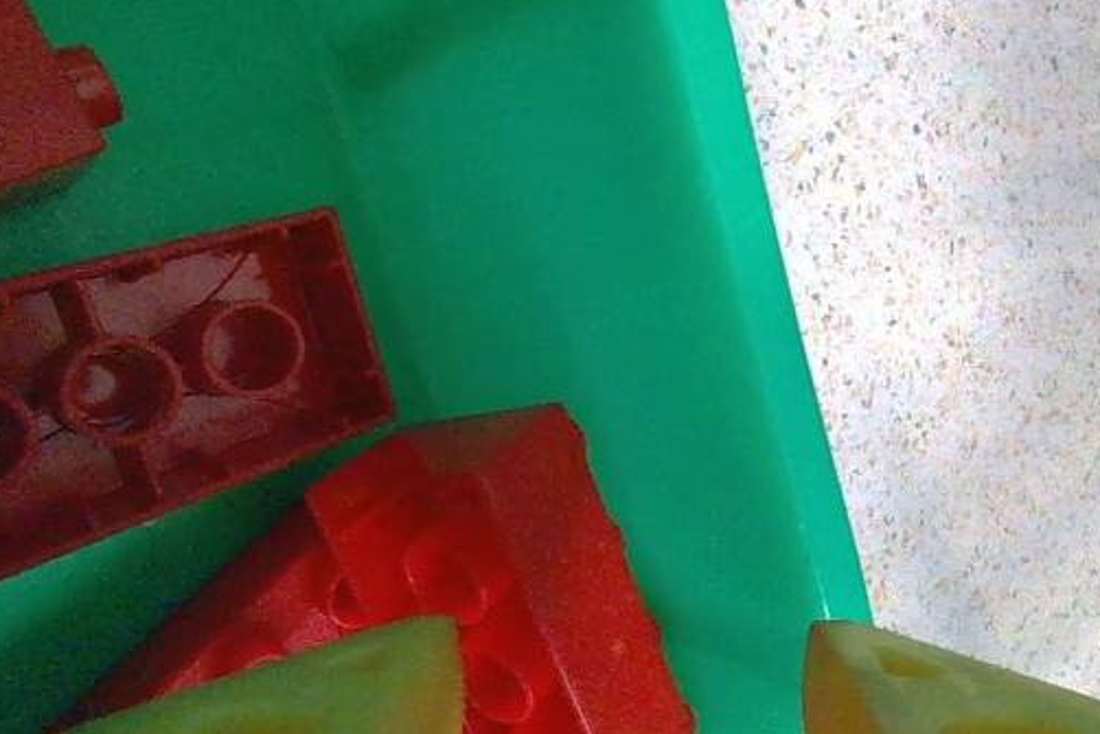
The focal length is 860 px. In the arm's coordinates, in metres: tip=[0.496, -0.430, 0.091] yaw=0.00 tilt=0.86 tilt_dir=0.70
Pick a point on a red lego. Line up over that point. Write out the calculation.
Red lego: pixel (101, 395)
Where the gripper would land: (555, 635)
Gap right in the picture ≈ -0.042 m
Gap up in the picture ≈ 0.029 m
Picture right, in the arm's axes = (cos(yaw), sin(yaw)) = (cos(0.00), sin(0.00)) = (1.000, 0.000)
Picture up, in the arm's axes = (-sin(yaw), cos(yaw)) = (0.000, 1.000)
Move = gap right * picture right + gap up * picture up = -0.042 * (1.000, 0.000) + 0.029 * (0.000, 1.000) = (-0.042, 0.029) m
New position = tip + move = (0.496, -0.430) + (-0.042, 0.029) = (0.454, -0.401) m
Length of the move = sqrt((-0.042)^2 + 0.029^2) = 0.051 m
Lined up already (within 0.02 m)? 0.051 >= 0.02, so no
